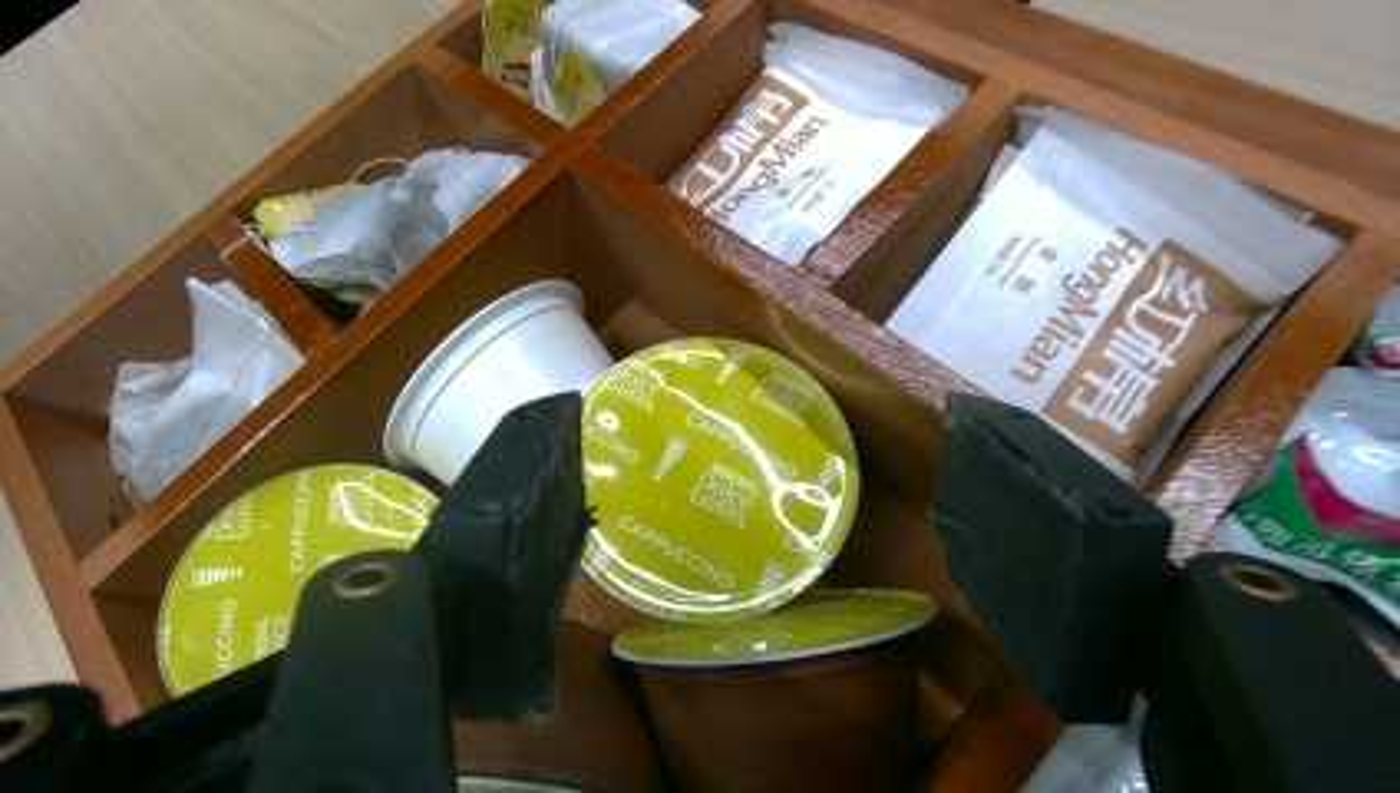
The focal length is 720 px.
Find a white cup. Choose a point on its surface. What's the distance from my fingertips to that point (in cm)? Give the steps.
Where the fingertips would meet: pixel (755, 437), depth ≈ 11.2 cm
White cup: pixel (523, 355), depth ≈ 13.4 cm
Forward = object depth - fingertip depth = 13.4 - 11.2 = 2.2 cm
Right of the fingertips ≈ -4.2 cm
Down from the fingertips ≈ -1.4 cm
Straight-line distance = √(forward² + right² + down²) = √(2.2² + (-4.2)² + (-1.4)²) = 4.9 cm
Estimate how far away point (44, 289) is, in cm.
25.0
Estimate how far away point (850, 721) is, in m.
0.097
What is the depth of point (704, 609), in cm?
11.4
